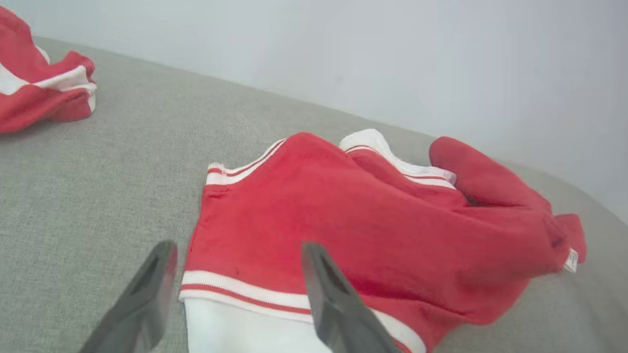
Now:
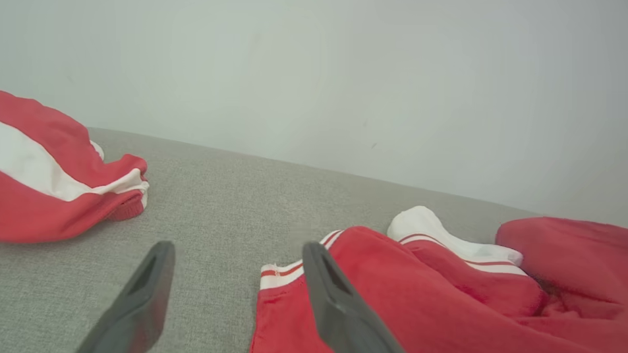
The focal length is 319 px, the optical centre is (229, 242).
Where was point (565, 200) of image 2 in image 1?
[511, 146]
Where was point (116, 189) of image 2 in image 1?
[59, 85]
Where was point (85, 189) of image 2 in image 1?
[26, 83]
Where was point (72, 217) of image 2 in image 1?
[12, 109]
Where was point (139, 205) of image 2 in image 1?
[86, 107]
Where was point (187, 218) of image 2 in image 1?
[138, 124]
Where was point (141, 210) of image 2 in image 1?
[88, 113]
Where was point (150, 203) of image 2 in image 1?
[99, 107]
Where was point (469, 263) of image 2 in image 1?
[406, 175]
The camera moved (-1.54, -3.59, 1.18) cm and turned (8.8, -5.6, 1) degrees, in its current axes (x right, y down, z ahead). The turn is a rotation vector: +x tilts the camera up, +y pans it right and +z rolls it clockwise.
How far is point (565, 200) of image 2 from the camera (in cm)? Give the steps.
Match in image 1: (511, 146)
Lens distortion: too large to triangulate
Estimated depth ≈ 65.0 cm
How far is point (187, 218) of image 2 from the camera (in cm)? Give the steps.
Match in image 1: (138, 124)
Lens distortion: small
Without the rotation = (138, 124) rotated by (-8.8, 5.6, -1) degrees = (173, 180)
Parallax in y = 180 - 218 = -38 px
Pixels from centre = 180 - 242 = -62 px
Depth = (focal length · move down - pixels from centre · move ahead) / parallax = (319 · (-3.59) - (-62) · 1.18) / (-38) = (-1145.21 - (-73.16)) / (-38) = -1072.05 / (-38) = 28.2 cm
